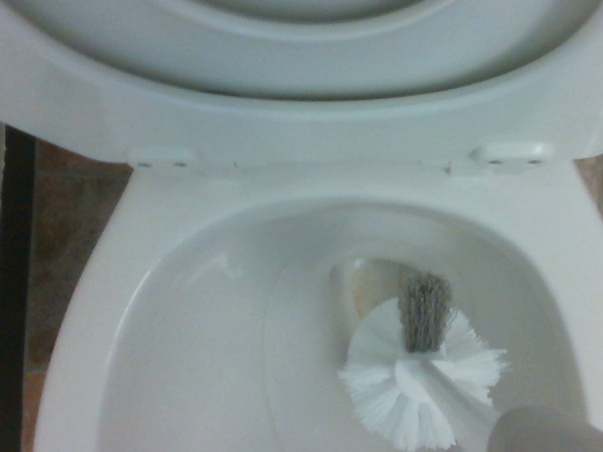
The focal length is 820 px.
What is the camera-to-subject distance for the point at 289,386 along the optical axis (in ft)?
2.127

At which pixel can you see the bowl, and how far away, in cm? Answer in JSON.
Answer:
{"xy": [182, 348], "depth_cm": 55.2}

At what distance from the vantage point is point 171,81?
1.197 feet

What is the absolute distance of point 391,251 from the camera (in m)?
0.655

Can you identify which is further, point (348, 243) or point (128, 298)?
point (348, 243)

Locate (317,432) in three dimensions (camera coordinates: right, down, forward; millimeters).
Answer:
(13, 159, 640)

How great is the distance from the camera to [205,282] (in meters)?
0.548

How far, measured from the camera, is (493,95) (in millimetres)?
342

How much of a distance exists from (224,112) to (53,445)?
0.219 m

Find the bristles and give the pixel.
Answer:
(424, 422)

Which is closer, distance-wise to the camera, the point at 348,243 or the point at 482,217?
the point at 482,217

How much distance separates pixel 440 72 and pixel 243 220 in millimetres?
178

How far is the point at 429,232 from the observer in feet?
1.931

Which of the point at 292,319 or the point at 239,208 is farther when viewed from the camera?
the point at 292,319

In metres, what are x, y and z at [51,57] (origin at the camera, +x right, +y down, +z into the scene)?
(-0.102, -0.069, 0.340)

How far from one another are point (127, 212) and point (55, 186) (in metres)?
0.433

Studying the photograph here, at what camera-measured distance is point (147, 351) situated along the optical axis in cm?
51.0

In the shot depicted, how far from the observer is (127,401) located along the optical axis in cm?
50.0

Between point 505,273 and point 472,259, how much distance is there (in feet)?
0.176
